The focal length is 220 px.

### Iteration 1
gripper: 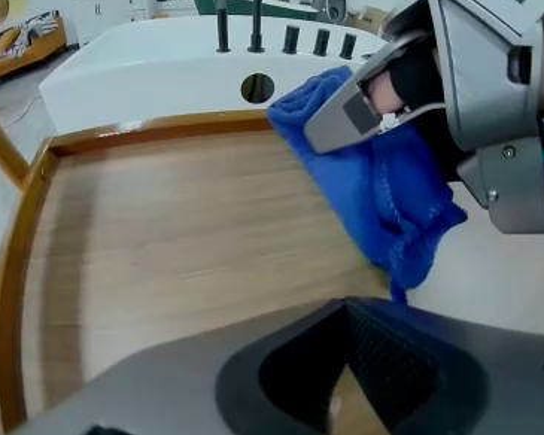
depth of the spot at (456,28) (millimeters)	45
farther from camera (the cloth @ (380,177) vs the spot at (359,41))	spot at (359,41)
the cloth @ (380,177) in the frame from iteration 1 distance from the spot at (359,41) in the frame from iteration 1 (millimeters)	1141
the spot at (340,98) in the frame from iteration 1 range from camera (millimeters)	111

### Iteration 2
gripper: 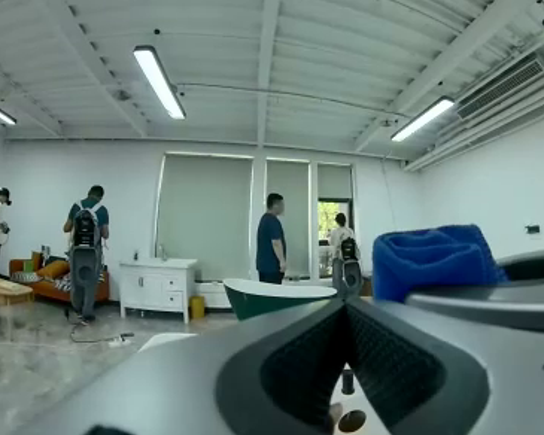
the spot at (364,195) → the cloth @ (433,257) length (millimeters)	4185
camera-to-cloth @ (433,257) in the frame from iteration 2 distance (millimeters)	104
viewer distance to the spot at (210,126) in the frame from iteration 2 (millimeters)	3589
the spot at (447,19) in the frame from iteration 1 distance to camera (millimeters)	46
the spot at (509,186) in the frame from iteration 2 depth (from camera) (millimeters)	2014
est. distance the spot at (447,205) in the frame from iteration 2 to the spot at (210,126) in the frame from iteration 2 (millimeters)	4399
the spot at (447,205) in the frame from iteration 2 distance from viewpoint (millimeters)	3270
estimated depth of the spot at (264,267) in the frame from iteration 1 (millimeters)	131
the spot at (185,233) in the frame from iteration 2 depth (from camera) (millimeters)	3789
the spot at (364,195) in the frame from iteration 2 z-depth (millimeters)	3944
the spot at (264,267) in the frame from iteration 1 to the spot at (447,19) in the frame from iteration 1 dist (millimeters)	146
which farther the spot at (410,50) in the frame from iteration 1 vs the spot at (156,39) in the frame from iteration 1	spot at (156,39) in the frame from iteration 1
